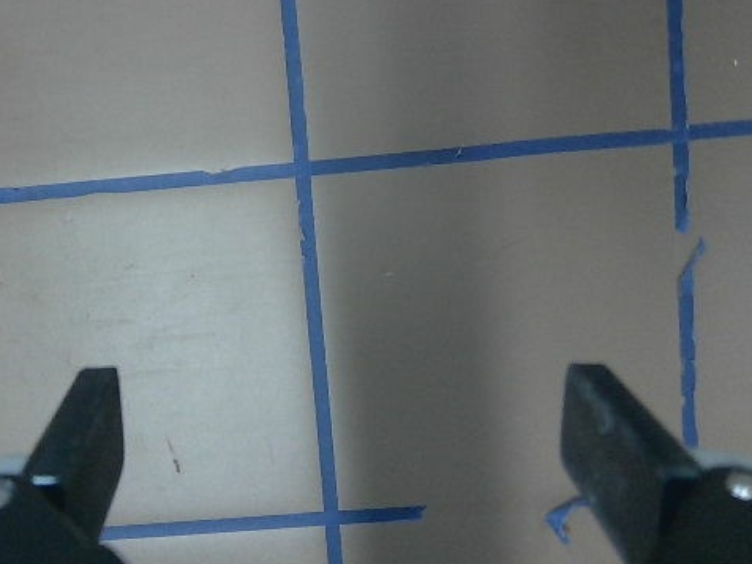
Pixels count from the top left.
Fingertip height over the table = 32.1 centimeters
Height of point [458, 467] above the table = 0.0 centimeters
